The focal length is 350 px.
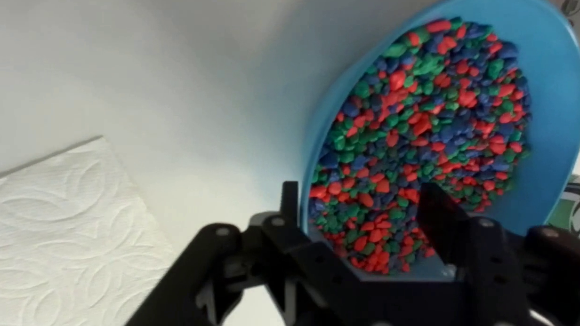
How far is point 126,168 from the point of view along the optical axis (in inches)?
6.73

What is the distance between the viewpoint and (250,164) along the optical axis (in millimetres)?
195

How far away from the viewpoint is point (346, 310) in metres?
0.07

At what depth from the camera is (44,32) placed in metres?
0.14

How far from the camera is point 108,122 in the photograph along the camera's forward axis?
0.527ft

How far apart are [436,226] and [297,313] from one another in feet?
0.25

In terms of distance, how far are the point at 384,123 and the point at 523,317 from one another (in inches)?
4.50

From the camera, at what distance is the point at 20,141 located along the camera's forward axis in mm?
151

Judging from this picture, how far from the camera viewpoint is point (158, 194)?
181 mm

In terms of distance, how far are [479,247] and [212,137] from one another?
0.431ft

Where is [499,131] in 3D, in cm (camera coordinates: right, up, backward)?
(12.2, 1.9, -20.0)

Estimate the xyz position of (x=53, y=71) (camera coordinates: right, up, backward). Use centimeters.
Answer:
(-9.8, 3.8, -14.6)

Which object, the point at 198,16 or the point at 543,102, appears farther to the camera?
the point at 543,102

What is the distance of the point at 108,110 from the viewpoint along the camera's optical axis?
0.16 metres

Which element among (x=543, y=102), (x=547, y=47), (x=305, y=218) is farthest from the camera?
(x=543, y=102)

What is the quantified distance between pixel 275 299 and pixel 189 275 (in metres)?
0.04

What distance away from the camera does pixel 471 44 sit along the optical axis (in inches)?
6.74

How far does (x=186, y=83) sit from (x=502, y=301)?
0.15m

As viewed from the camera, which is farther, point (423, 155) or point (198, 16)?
point (423, 155)

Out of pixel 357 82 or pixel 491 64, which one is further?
pixel 491 64

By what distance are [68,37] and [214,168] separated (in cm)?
8.6

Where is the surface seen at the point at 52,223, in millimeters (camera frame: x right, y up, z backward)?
(-113, -29, -167)

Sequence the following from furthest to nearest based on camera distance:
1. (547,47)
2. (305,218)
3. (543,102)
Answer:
(543,102) → (547,47) → (305,218)
